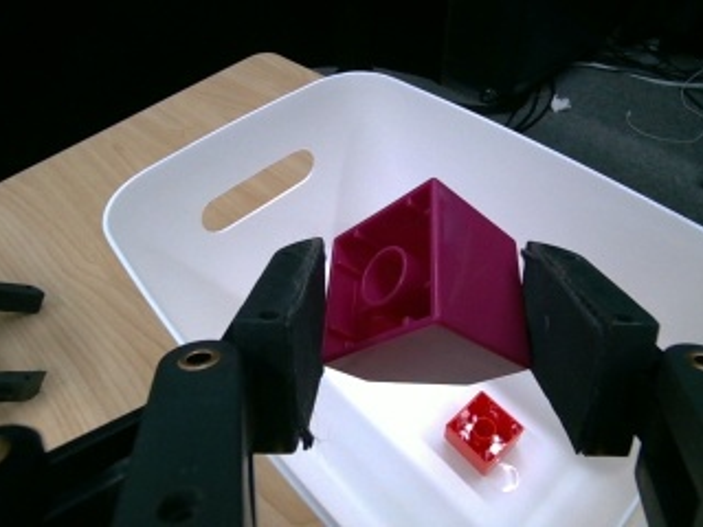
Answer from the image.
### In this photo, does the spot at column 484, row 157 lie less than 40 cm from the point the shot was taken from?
yes

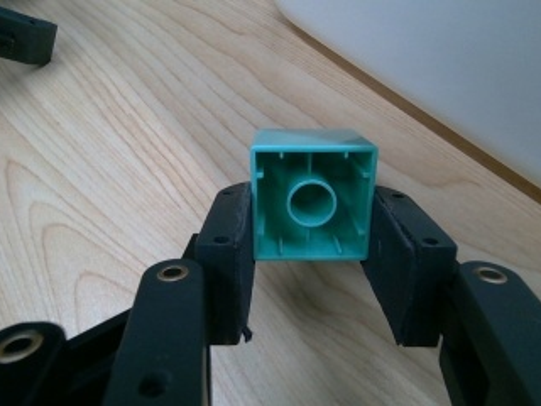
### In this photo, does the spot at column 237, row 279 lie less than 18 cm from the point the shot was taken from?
yes

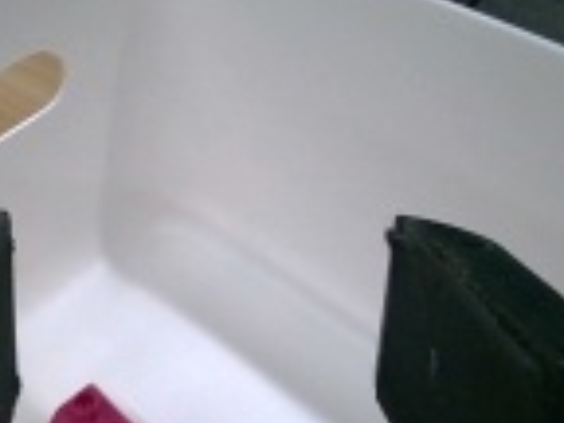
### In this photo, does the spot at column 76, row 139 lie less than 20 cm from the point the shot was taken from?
no

